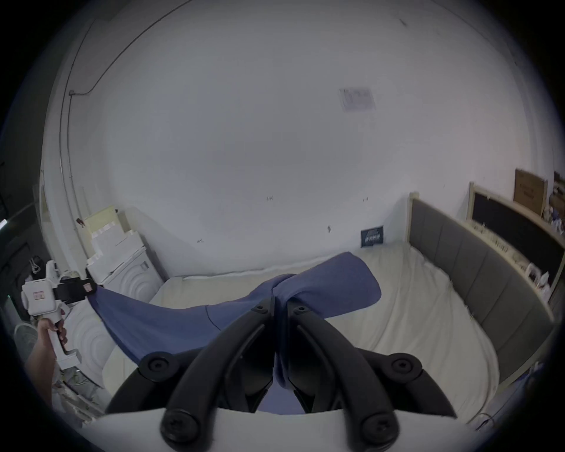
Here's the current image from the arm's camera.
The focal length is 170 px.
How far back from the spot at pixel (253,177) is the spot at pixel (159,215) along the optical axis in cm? 16.1 centimetres.
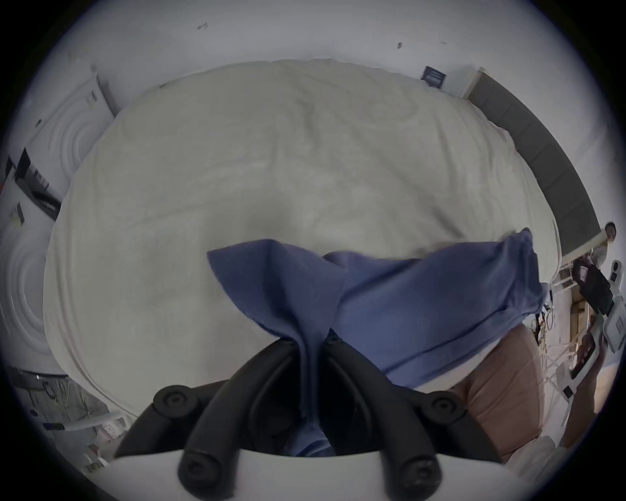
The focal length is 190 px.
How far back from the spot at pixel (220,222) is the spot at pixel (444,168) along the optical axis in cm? 8.3 centimetres.
